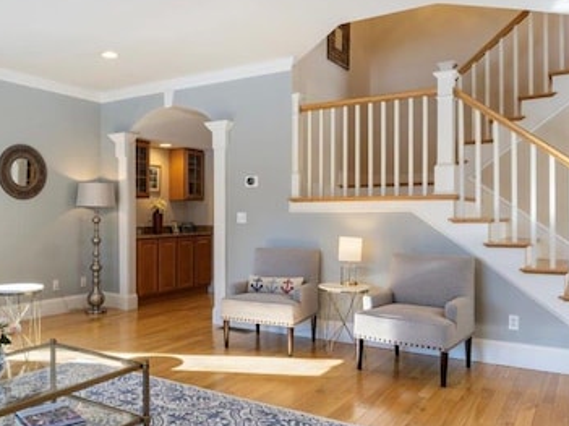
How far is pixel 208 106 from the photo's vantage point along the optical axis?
5.57m

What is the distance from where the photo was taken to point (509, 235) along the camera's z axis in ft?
15.4

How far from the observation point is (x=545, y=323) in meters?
4.11

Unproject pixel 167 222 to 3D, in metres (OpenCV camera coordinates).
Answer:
(-1.88, 0.16, 8.20)

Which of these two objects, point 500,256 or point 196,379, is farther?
point 500,256

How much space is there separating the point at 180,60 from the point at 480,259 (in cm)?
323

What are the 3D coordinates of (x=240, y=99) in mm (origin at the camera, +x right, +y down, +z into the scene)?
(-467, -1166, 5392)

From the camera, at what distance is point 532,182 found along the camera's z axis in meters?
4.17

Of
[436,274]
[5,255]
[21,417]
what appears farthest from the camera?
[5,255]

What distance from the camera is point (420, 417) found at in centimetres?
308

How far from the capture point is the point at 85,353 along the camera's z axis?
276cm

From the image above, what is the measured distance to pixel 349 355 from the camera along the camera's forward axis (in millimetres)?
4378

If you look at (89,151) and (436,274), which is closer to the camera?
(436,274)

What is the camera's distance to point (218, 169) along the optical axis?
5490 millimetres

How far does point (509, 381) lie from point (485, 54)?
3.55 m

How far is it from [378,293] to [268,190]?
161cm

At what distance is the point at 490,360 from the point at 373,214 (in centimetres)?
147

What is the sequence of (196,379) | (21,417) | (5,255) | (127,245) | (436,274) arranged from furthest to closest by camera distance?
(127,245), (5,255), (436,274), (196,379), (21,417)

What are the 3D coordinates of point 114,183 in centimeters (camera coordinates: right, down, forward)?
(-205, -35, 610)

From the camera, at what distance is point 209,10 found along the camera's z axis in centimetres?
382

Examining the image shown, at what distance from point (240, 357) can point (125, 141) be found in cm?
312

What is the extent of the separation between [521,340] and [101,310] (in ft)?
13.7
